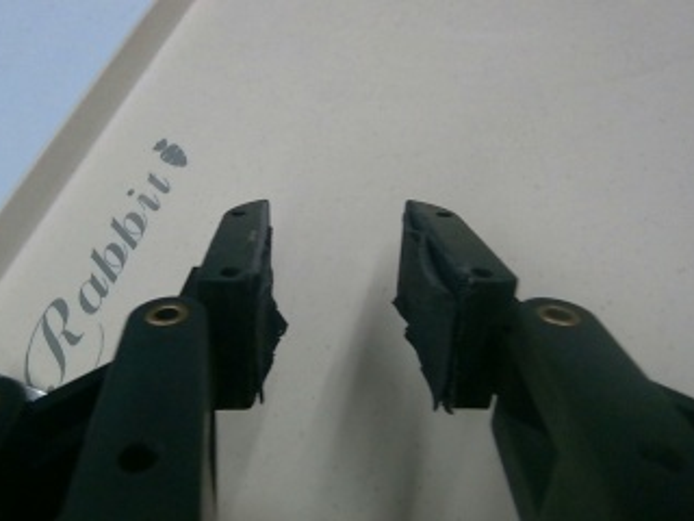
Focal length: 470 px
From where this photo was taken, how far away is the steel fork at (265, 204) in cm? No steel fork in view
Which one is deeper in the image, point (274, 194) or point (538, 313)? point (274, 194)
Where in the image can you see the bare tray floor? (541, 131)
